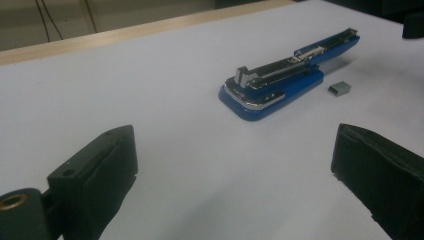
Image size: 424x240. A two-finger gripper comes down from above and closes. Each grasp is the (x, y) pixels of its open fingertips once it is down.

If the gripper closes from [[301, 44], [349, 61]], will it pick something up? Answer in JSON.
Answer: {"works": false, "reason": "off_balance"}

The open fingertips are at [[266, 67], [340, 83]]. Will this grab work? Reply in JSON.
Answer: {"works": true}

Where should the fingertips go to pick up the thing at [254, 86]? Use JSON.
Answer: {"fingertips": [[288, 55], [332, 90]]}

